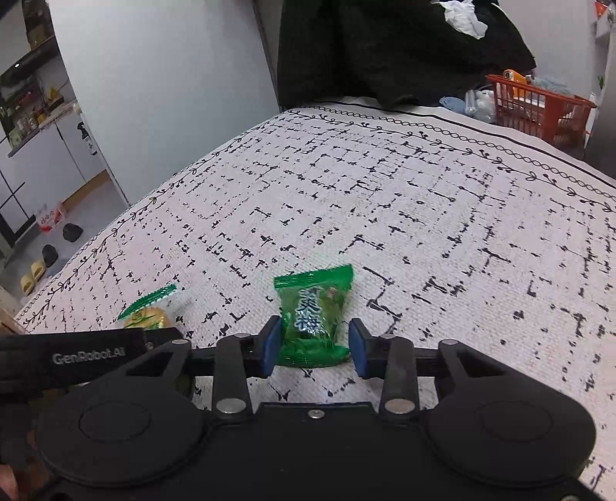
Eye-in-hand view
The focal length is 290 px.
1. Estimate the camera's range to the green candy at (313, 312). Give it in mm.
I'd estimate 142 mm.
